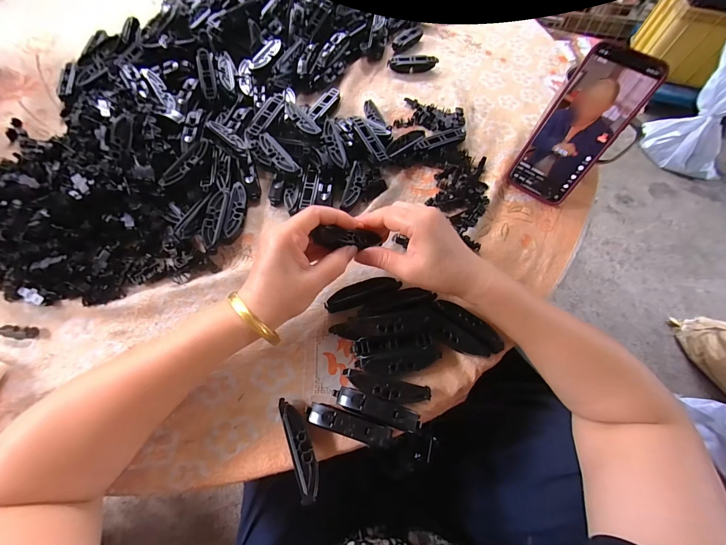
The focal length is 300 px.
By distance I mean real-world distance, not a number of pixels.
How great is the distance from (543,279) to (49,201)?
0.52 m

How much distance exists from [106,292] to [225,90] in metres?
0.30

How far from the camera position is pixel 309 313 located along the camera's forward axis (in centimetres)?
31.6

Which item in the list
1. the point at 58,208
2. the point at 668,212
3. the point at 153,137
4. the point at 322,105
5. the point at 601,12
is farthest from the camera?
the point at 601,12

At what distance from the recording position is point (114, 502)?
2.758 feet

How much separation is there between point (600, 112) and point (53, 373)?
590 mm

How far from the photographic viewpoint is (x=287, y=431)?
25.4 cm

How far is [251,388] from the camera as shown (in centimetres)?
28.2

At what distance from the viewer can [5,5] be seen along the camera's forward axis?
51.2cm

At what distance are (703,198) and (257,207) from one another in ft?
4.20

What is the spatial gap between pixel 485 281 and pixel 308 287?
0.15 meters

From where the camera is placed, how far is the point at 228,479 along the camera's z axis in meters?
0.25

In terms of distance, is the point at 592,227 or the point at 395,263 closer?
the point at 395,263

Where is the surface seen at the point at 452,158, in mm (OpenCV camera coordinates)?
(119, -151, 404)

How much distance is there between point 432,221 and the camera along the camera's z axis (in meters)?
0.26

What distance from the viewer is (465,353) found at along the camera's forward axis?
0.30 m

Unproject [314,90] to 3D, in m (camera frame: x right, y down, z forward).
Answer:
(-0.071, -0.267, 0.448)

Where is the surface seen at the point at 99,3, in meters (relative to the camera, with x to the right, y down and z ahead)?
(-0.461, -0.470, 0.534)

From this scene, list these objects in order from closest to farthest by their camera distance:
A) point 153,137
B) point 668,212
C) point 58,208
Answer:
point 58,208 < point 153,137 < point 668,212

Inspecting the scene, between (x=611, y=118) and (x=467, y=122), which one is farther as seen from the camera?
(x=467, y=122)

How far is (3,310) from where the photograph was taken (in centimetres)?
30.0

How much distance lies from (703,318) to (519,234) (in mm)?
919

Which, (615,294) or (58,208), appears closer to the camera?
(58,208)
